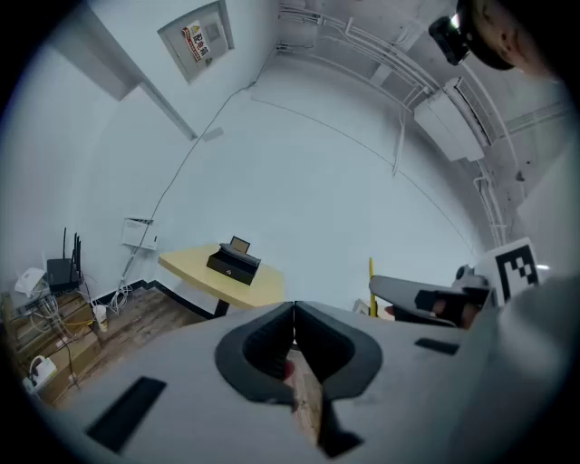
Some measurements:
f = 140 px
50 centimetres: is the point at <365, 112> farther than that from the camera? yep
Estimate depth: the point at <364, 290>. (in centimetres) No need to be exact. 115
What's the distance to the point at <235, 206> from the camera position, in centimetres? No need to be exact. 103
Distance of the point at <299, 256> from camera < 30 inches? nope
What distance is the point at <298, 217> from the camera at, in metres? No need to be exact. 1.08
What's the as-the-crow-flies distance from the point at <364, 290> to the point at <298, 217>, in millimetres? 930
